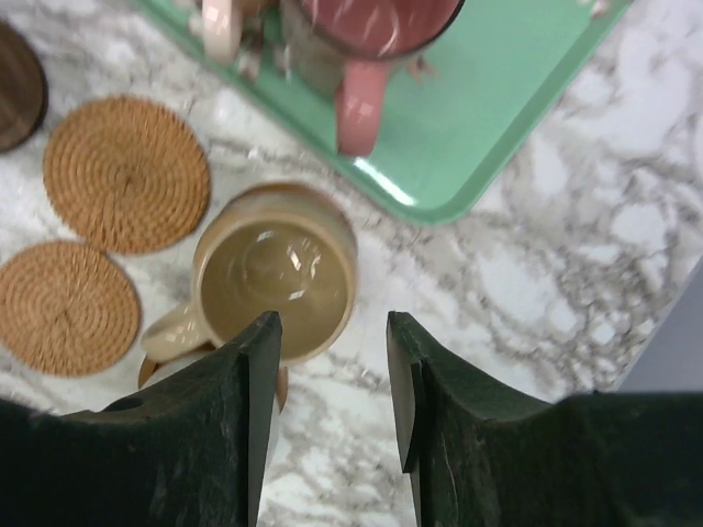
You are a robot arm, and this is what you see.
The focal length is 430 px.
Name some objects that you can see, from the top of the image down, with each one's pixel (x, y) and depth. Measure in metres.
beige mug: [222, 21]; 0.217 m
pink mug: [347, 51]; 0.193 m
round woven coaster: [23, 83]; 0.274 m
green tray: [445, 136]; 0.324 m
round woven coaster: [127, 175]; 0.294 m
beige mug: [287, 249]; 0.311 m
round woven coaster: [68, 310]; 0.304 m

